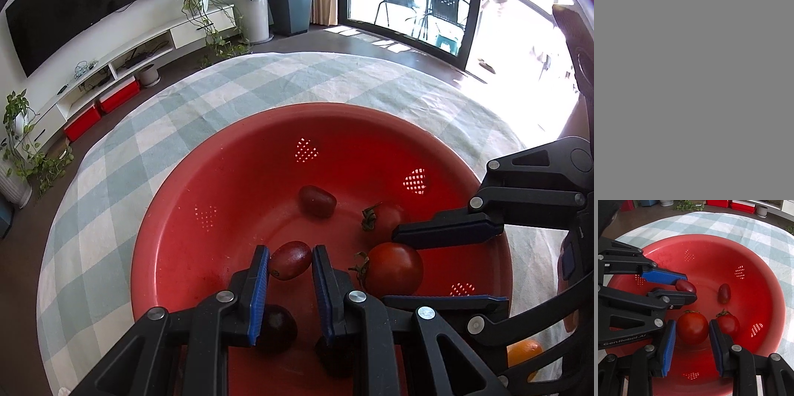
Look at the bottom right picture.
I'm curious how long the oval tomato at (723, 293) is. around 2.8 cm
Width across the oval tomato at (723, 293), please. around 1.8 cm
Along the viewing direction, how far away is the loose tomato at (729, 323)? around 13.4 cm
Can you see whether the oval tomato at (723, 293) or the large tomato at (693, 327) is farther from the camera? the oval tomato
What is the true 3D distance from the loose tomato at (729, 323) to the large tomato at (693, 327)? around 4.3 cm
